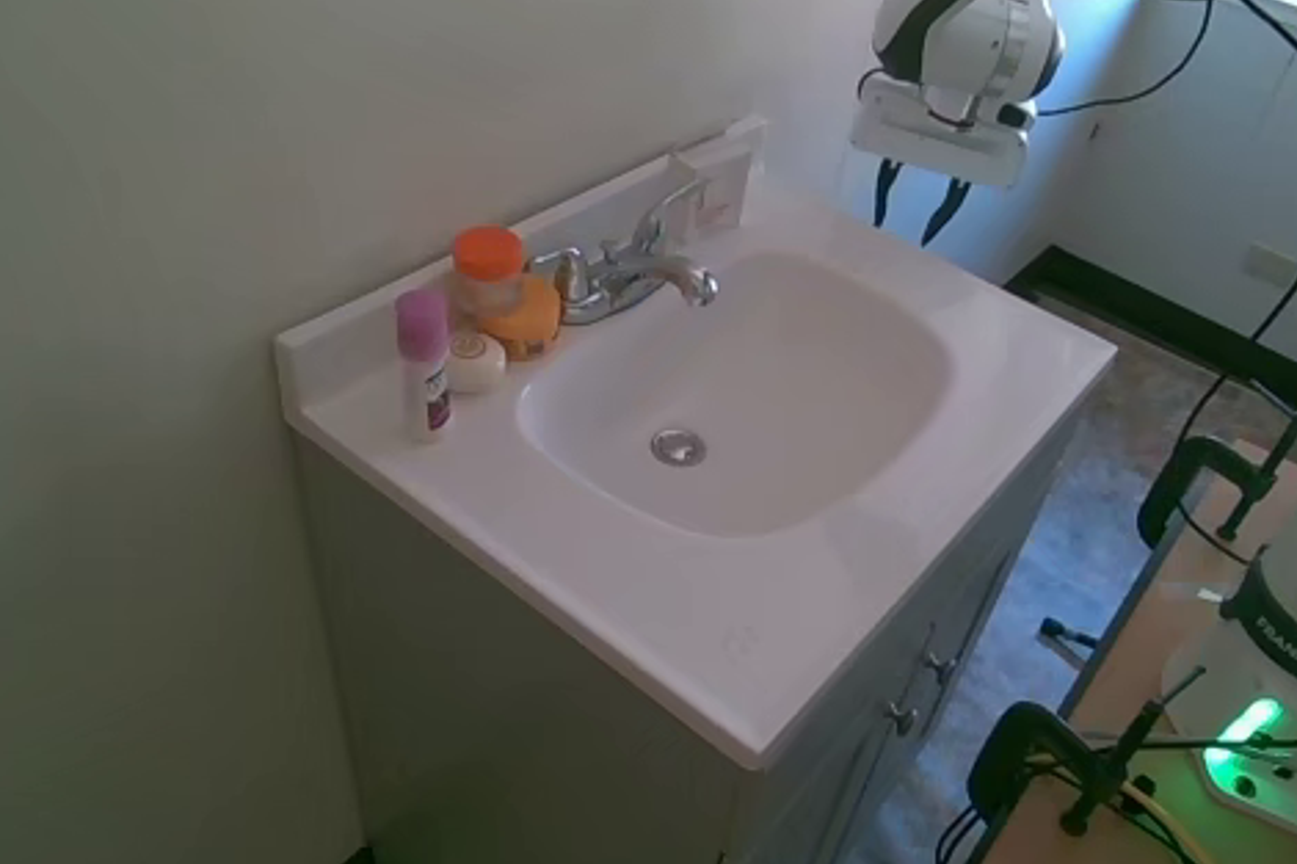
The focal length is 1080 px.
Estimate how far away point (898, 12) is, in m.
1.006
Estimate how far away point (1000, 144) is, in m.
1.198
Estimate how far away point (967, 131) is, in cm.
119.1
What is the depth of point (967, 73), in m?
1.027
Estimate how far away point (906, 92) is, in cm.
118.6
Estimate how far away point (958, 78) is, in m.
1.032
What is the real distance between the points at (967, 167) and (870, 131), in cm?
11.7
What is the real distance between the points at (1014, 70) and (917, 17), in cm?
11.6
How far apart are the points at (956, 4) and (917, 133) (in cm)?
26.7
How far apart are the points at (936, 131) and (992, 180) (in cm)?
8.7
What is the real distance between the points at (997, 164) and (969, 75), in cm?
19.8
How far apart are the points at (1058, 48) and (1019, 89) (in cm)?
5.0
